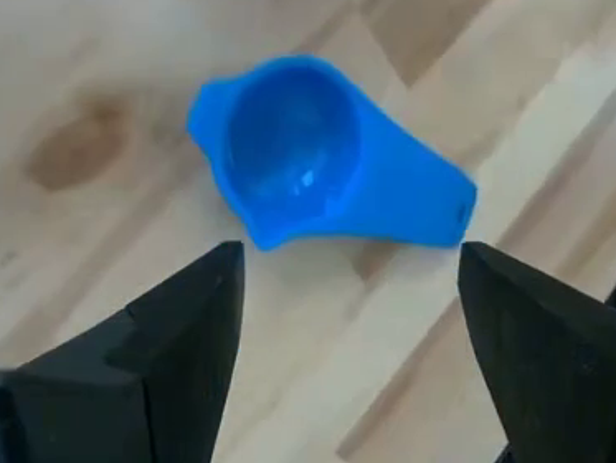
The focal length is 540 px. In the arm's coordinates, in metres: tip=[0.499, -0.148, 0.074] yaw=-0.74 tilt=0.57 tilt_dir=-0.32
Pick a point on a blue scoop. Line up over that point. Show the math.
Blue scoop: at (316, 179)
Going straight down, the gripper lands at: (246, 217)
Offset right in the image ~ 0.027 m
Offset up in the image ~ 0.009 m
Image right, in the arm's axes = (cos(yaw), sin(yaw)) = (cos(-0.74), sin(-0.74)) = (0.738, -0.674)
Image up, in the arm's axes = (-sin(yaw), cos(yaw)) = (0.674, 0.738)
Move = offset right * image right + offset up * image up = 0.027 * (0.738, -0.674) + 0.009 * (0.674, 0.738) = (0.026, -0.012) m
Goal = tip + move = (0.499, -0.148) + (0.026, -0.012) = (0.525, -0.160) m
Distance to move = sqrt(0.026**2 + (-0.012)**2) = 0.029 m
Lined up already (within 0.02 m)? 0.029 >= 0.02, so no
